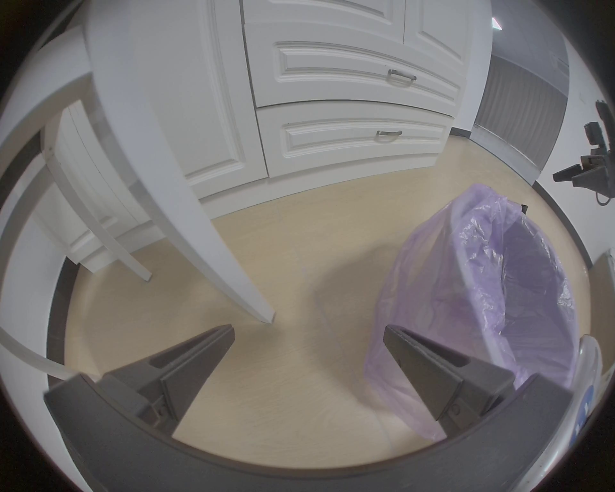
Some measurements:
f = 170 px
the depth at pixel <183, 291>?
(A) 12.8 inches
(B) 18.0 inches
(A)
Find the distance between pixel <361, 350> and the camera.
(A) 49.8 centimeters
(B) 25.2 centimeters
(B)
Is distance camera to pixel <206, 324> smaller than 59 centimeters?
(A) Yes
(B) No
(A)
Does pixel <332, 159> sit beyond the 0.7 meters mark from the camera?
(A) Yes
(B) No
(B)
